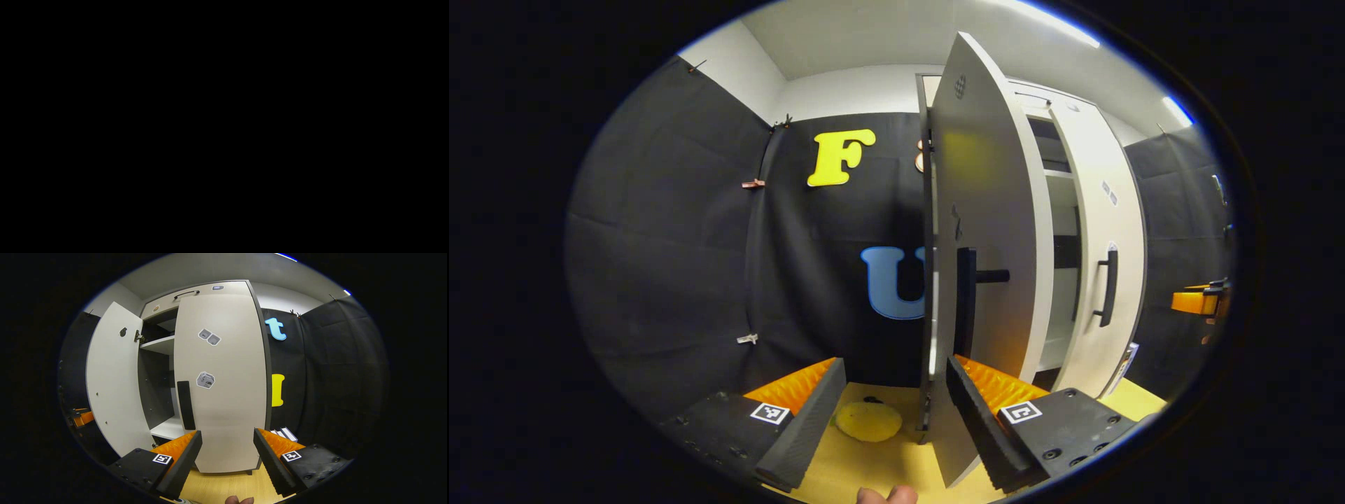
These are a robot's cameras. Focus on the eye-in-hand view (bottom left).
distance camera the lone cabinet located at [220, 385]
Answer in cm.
27.4
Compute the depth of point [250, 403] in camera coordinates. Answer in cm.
28.5
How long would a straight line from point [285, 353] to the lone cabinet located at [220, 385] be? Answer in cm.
91.6
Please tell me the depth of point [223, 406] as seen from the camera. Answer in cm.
27.8
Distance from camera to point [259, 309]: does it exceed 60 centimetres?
no
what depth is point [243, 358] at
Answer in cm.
27.8
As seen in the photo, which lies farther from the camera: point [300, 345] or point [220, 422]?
point [300, 345]
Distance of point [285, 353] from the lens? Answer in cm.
90.9
